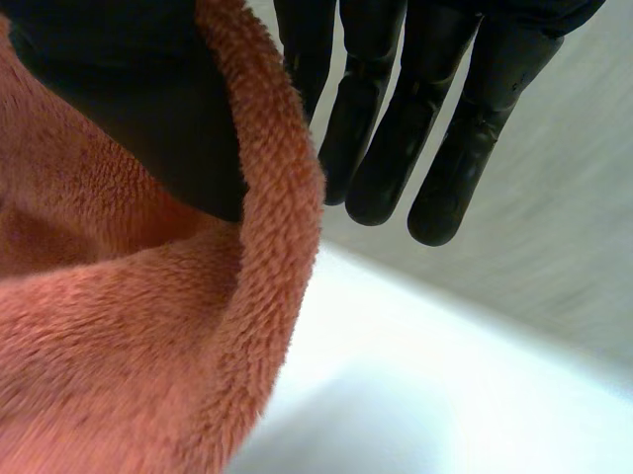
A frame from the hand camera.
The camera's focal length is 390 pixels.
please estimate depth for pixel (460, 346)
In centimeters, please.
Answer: 37.9
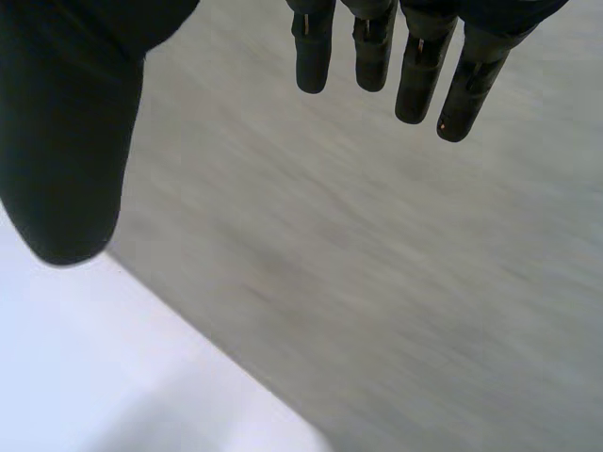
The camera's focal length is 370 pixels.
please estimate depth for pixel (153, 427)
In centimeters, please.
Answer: 37.1
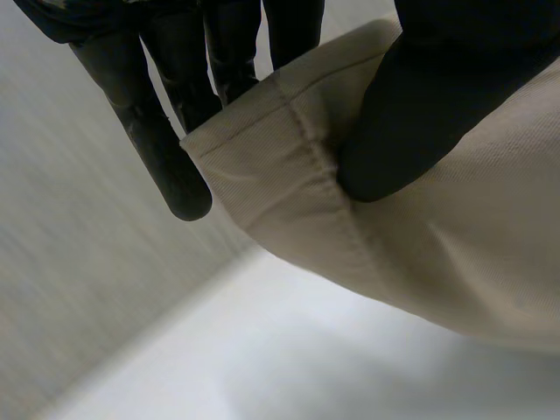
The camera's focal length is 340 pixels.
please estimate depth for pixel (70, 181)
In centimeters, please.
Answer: 48.1
